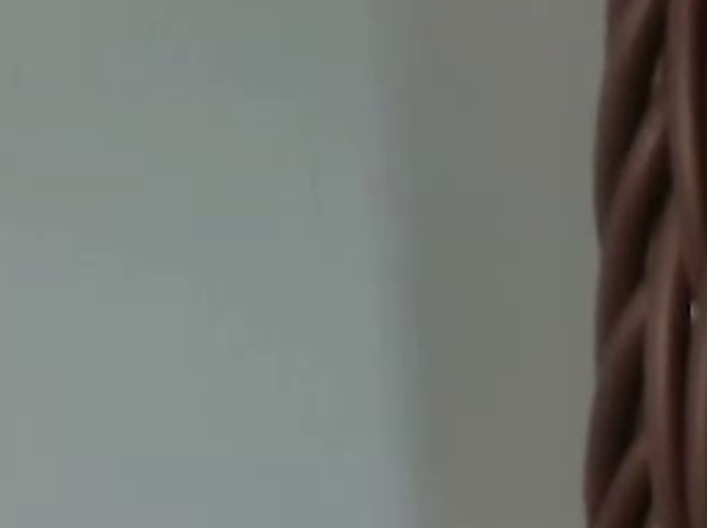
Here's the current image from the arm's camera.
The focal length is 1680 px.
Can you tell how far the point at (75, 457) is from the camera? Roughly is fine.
26 cm
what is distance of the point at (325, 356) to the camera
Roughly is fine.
28 cm
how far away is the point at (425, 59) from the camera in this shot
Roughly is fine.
28 cm
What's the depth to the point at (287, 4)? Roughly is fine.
26 cm
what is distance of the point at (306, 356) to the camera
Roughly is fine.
27 cm
